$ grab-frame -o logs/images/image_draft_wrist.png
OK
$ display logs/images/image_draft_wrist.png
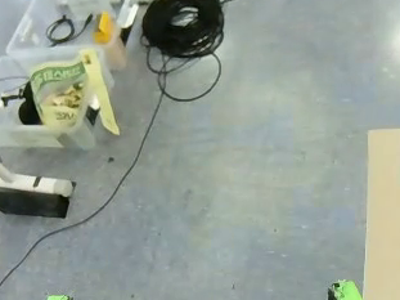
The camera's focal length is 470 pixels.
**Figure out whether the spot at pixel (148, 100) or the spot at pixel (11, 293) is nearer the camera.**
the spot at pixel (11, 293)

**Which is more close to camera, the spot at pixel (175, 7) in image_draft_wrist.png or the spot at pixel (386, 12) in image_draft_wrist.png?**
the spot at pixel (386, 12) in image_draft_wrist.png

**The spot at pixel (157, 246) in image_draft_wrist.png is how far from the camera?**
1.54 metres

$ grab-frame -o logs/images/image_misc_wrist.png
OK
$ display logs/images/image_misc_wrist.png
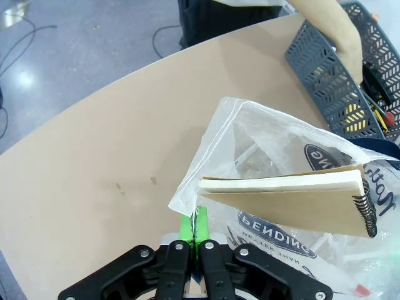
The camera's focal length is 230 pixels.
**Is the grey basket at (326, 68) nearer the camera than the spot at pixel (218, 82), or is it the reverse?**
the grey basket at (326, 68)

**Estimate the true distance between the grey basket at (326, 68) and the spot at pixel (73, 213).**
0.47 metres

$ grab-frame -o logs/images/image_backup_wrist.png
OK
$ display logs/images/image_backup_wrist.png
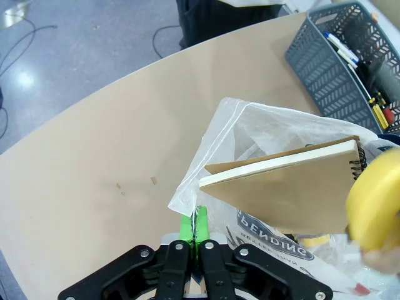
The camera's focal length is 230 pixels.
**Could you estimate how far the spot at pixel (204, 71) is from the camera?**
0.40 metres

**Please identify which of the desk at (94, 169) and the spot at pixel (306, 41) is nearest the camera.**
the spot at pixel (306, 41)

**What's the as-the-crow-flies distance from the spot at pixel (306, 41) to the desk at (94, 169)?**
0.40 metres

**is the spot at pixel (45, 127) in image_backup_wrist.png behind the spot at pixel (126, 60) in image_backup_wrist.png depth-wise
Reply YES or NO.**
NO

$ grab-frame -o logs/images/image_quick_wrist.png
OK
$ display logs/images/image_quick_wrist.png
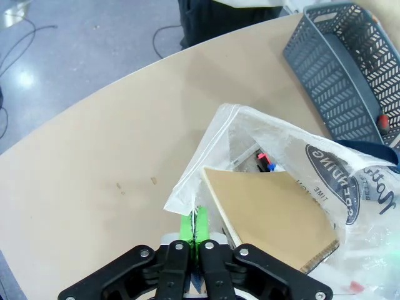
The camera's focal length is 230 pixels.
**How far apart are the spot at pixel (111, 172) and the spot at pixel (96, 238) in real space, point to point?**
0.11 metres

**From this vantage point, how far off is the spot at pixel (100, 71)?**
1.35 metres

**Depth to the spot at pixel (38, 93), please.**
1.31 metres

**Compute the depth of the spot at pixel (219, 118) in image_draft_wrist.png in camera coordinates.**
1.73 metres

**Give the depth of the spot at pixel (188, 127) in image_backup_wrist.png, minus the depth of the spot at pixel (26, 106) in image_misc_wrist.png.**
-0.91 metres

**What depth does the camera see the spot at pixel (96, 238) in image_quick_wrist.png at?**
0.33 metres

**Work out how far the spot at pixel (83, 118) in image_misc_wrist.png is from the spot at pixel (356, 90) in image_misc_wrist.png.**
0.45 metres

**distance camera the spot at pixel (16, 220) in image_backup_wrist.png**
0.32 metres

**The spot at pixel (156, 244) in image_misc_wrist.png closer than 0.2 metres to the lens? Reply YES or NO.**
NO

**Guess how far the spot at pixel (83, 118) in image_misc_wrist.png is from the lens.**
0.36 metres

